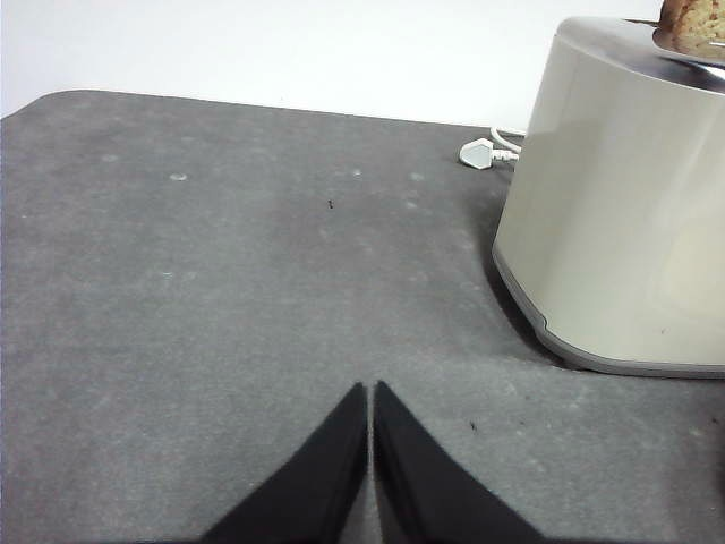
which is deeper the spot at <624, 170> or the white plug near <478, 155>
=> Looks like the white plug near <478, 155>.
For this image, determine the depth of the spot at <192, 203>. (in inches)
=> About 17.5 in from the camera.
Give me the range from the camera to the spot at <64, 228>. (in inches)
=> 15.3 in, roughly.
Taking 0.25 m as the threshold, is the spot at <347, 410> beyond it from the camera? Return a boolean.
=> False
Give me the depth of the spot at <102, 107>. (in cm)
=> Around 61.9 cm.
